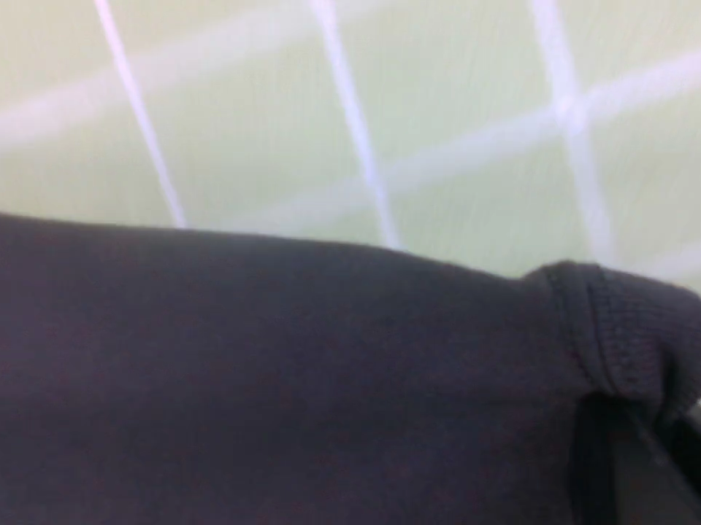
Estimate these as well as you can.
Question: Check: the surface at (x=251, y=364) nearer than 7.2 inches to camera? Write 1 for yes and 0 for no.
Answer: 1

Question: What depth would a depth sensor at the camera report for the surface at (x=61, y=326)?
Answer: 6.0 inches.

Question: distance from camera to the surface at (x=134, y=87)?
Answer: 6.1 inches.

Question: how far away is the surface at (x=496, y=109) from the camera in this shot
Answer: 5.8 inches.

